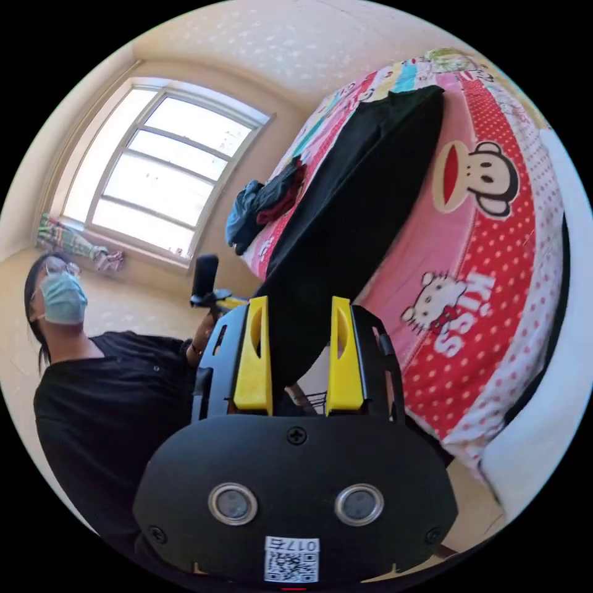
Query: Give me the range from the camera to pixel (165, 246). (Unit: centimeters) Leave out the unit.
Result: 125.8
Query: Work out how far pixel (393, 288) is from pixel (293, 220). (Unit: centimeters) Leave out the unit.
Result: 37.6
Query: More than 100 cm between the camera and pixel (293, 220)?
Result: No.
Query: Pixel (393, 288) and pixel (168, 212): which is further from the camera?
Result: pixel (168, 212)
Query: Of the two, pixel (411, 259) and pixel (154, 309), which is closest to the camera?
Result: pixel (411, 259)
